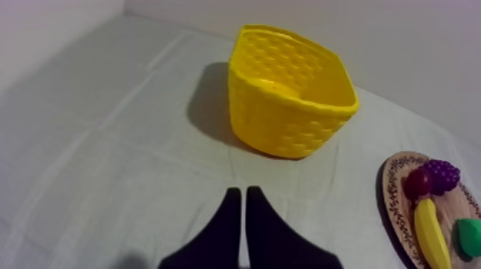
(1) How wide is the basket from the gripper's point of view? In inches, please.
Solution: About 6.5 in, judging by the image.
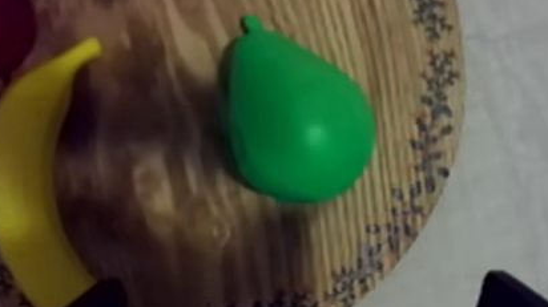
(2) How wide is the pear located at x=301, y=113 from the gripper's point of view? In inches, please.
Solution: About 2.8 in, judging by the image.
